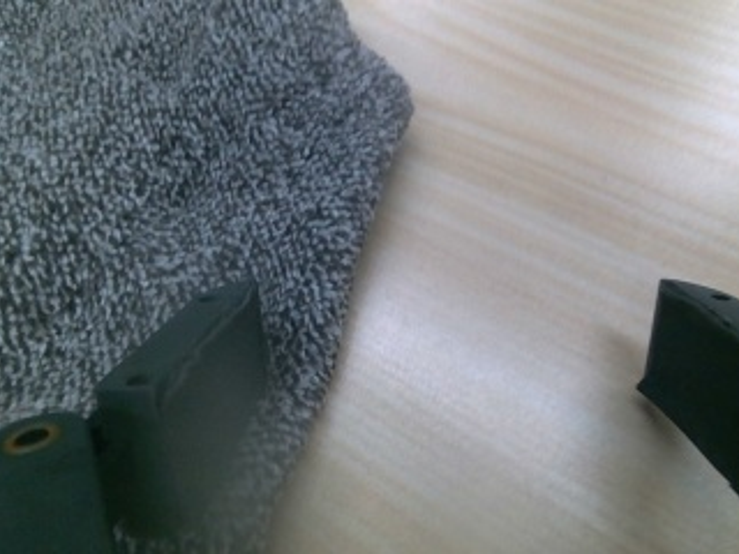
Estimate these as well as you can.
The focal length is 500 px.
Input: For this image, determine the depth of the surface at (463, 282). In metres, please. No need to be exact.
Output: 0.12 metres
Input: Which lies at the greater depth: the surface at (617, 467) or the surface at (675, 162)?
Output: The surface at (675, 162)
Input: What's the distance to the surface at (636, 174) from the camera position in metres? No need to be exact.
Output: 0.13 metres
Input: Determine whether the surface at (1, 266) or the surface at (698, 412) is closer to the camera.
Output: The surface at (698, 412)
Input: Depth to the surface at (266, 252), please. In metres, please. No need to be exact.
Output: 0.11 metres
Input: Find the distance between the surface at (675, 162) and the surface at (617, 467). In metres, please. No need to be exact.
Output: 0.08 metres
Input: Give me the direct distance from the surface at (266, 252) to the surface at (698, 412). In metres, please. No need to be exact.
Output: 0.08 metres
